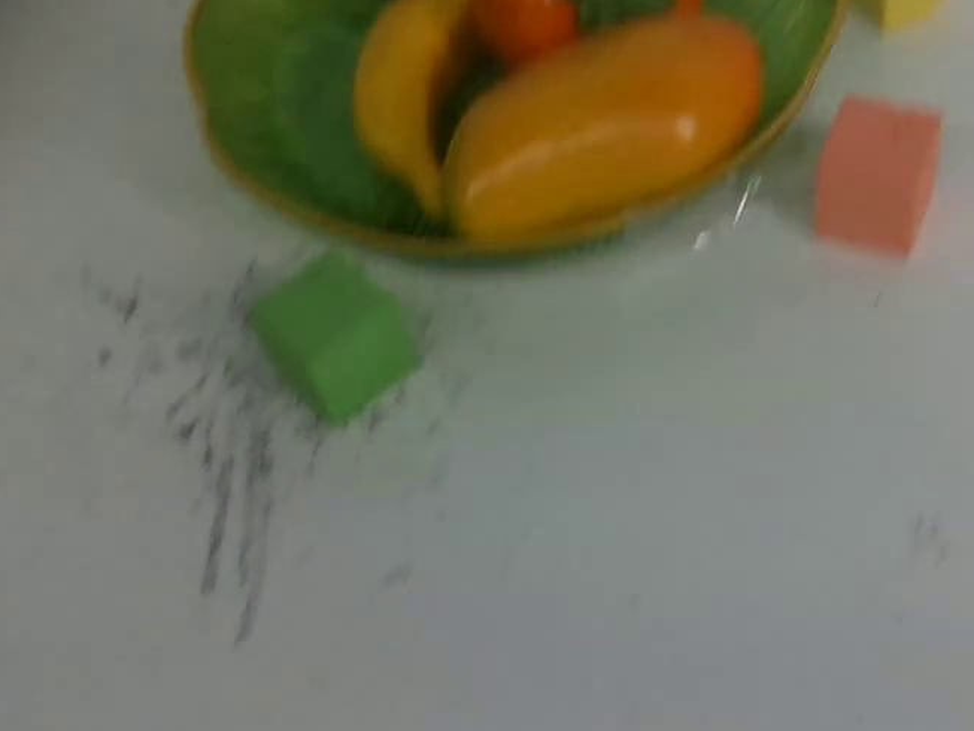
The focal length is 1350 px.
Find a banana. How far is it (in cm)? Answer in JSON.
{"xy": [418, 48], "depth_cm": 50.2}
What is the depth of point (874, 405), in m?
0.44
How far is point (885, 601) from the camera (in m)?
0.40
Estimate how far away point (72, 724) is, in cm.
39.5
